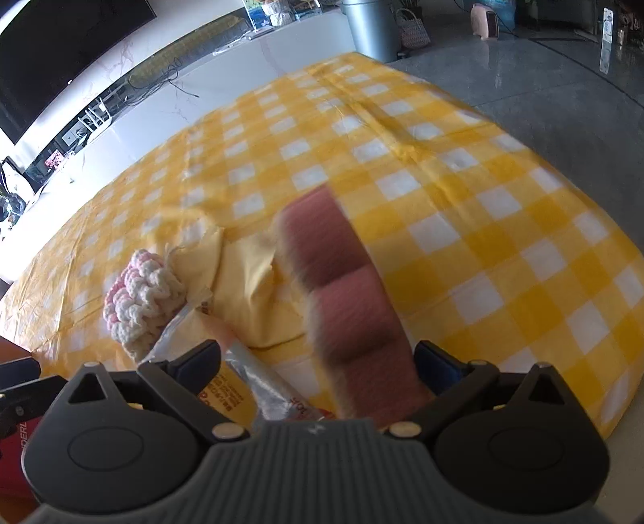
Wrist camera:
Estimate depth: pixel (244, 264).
22.5 cm

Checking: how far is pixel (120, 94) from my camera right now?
122.2 cm

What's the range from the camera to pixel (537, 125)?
74.0 cm

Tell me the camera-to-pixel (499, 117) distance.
80.3 cm

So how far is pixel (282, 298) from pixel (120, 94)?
182.5 cm

